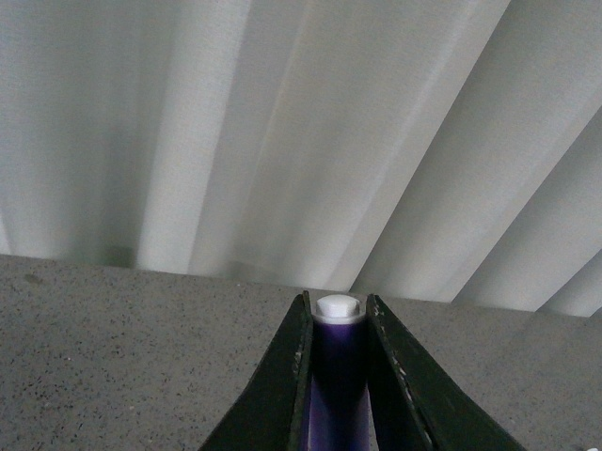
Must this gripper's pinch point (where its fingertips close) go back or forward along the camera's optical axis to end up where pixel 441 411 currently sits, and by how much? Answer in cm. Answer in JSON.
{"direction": "back", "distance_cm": 4.0}

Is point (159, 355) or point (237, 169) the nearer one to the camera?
point (159, 355)

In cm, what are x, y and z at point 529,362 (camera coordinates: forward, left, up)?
(45.2, -27.8, -16.0)

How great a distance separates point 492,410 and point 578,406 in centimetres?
13.0

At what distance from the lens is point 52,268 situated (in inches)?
12.82

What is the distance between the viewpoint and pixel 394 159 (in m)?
0.335

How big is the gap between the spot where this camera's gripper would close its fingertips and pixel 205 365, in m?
0.228

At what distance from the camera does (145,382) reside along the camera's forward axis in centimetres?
26.6

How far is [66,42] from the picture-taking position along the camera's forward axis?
0.252 m

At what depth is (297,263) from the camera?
0.424 metres

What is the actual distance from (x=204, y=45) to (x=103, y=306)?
8.69 inches

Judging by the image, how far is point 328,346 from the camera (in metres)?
0.087

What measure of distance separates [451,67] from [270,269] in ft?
0.890

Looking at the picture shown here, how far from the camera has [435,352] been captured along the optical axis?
0.408 metres

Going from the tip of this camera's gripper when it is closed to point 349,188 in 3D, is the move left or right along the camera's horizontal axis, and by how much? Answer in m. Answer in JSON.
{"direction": "right", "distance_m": 0.038}

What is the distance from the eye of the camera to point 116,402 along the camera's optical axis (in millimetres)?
248

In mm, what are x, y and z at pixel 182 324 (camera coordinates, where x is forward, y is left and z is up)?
(323, 102, -81)

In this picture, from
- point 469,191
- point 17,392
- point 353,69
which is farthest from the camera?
point 469,191

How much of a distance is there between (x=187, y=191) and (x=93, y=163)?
0.083m

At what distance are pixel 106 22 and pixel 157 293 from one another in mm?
221

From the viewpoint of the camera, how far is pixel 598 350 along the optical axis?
0.532 metres

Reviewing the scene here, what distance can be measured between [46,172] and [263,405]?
309 millimetres

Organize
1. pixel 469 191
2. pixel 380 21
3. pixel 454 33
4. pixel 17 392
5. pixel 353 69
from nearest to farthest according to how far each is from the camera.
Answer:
pixel 17 392, pixel 454 33, pixel 380 21, pixel 353 69, pixel 469 191

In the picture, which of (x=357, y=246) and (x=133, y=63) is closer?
(x=133, y=63)

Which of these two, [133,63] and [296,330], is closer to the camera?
[296,330]

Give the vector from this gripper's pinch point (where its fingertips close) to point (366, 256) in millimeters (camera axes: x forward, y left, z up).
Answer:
(334, -67, -9)

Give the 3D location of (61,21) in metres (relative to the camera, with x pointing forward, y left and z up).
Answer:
(0.243, 0.156, 0.137)
